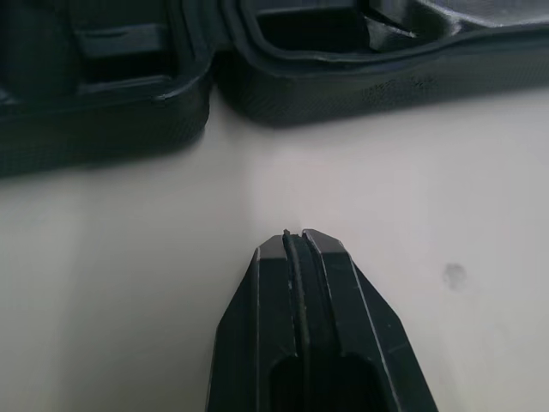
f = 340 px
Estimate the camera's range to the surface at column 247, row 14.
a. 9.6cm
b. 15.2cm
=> a
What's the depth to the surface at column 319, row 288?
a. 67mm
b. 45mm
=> a
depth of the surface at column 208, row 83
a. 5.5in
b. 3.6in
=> b
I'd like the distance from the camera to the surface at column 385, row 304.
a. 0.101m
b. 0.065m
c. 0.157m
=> b
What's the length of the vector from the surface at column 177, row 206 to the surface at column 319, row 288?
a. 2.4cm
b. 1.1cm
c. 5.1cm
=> c
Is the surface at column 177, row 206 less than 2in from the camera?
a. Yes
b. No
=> b
